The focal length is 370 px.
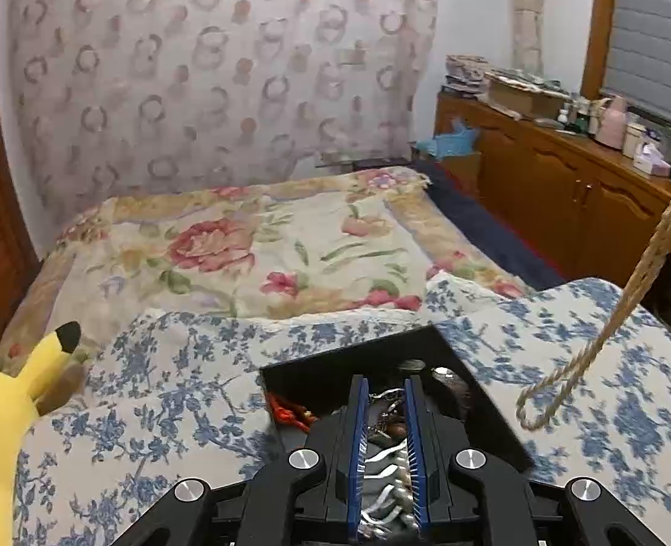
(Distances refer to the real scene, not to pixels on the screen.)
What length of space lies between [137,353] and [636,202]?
4.977 ft

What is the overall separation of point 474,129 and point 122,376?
1883mm

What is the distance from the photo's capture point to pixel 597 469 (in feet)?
0.658

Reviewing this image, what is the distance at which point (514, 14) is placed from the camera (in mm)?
1591

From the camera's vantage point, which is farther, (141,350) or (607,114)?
(607,114)

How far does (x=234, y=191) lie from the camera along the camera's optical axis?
1.278m

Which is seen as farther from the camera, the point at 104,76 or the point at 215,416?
the point at 104,76

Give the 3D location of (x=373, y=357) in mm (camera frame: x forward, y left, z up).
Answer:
(250, -26, -58)

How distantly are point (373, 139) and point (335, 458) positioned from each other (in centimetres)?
214.3

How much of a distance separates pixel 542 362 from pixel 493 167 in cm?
165.6

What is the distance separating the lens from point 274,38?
1.604 m

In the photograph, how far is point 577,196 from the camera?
125.0 cm

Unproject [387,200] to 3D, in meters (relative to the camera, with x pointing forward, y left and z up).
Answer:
(1.208, -0.166, 0.238)

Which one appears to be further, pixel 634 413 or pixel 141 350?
pixel 141 350

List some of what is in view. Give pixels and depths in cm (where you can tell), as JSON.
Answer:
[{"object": "open black jewelry box", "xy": [485, 404], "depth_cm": 20.6}, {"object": "pearl necklace", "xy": [667, 239]}, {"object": "fine chain", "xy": [386, 416]}, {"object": "blue-flowered quilt", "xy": [661, 428], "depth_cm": 21.4}]

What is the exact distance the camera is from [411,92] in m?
1.936

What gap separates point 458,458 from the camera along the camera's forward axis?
0.074 metres

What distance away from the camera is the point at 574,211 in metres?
1.275
